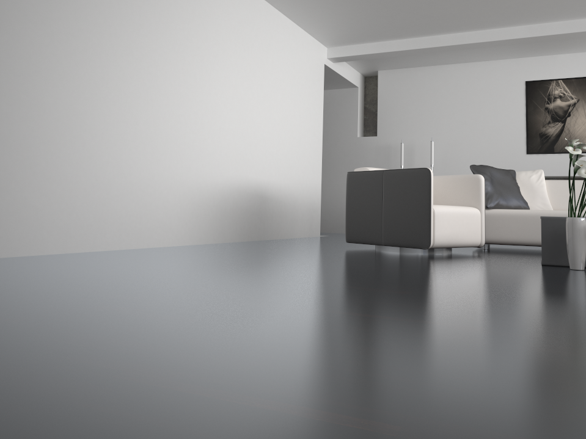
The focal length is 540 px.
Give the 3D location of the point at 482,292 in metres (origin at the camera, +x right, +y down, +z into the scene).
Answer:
(0.74, 0.28, 2.14)

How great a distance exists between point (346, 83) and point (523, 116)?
2528mm

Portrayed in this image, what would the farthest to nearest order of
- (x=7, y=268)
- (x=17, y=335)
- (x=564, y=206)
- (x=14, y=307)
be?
(x=564, y=206) → (x=7, y=268) → (x=14, y=307) → (x=17, y=335)

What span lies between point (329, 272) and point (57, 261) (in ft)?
4.62

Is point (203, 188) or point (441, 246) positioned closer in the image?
point (441, 246)

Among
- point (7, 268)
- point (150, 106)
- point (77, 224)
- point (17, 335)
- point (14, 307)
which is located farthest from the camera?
point (150, 106)

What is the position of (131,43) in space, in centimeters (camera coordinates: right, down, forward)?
(-115, -125, 371)

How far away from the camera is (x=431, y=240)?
4.02m

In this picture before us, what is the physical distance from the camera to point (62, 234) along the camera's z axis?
3.30 metres

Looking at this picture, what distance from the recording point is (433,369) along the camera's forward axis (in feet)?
3.48

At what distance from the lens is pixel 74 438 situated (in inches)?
27.7

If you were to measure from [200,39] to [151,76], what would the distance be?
0.75 metres

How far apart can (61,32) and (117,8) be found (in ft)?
1.76

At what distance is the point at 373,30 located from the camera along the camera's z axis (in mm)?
6257

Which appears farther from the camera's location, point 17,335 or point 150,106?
point 150,106

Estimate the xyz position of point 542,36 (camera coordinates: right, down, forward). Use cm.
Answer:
(281, -206, 587)

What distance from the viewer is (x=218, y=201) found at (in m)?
4.80

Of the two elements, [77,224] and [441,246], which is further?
[441,246]

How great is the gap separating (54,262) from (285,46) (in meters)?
3.92

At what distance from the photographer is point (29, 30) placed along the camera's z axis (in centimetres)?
298

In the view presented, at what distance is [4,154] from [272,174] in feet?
10.2

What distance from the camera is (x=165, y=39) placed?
404cm

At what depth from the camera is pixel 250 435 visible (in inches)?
28.8
